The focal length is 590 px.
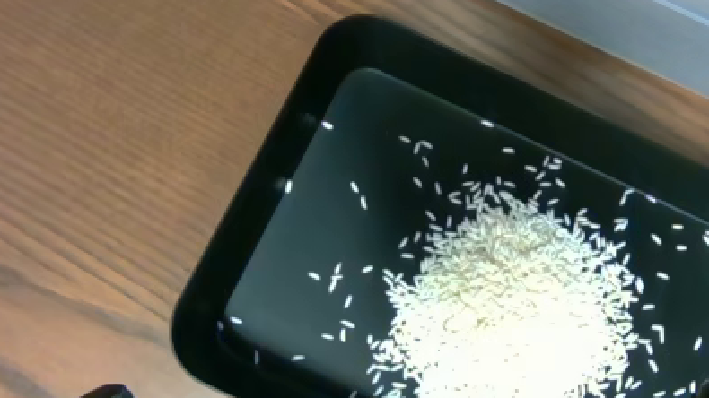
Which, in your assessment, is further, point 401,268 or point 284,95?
point 284,95

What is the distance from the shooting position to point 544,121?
0.296 m

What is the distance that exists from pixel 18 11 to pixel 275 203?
0.177 m

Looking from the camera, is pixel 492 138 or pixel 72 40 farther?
pixel 72 40

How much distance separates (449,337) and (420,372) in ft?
0.072

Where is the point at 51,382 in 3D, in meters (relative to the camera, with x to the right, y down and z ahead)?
(-0.145, 0.089, 0.295)

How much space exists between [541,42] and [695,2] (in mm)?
93

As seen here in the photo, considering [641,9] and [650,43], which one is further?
[650,43]

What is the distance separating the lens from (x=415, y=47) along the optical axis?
294 millimetres

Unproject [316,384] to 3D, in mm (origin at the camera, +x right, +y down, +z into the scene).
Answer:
(-18, 91, 289)

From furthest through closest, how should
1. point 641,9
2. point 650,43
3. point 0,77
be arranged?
point 0,77
point 650,43
point 641,9

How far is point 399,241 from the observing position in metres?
0.301

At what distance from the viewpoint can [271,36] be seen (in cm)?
32.8

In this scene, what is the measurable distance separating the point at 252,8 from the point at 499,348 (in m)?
0.227

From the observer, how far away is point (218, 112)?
1.050ft

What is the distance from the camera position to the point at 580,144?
29.7 centimetres

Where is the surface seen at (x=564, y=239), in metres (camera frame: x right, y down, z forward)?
(0.111, 0.021, 0.298)

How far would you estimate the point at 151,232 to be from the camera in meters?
0.308

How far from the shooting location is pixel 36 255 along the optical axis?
30.8 centimetres

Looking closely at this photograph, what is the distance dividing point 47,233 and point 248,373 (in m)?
0.124

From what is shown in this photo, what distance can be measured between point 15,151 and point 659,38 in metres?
0.336

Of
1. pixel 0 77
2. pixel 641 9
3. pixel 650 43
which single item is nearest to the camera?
pixel 641 9

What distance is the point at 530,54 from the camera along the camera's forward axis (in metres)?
0.323
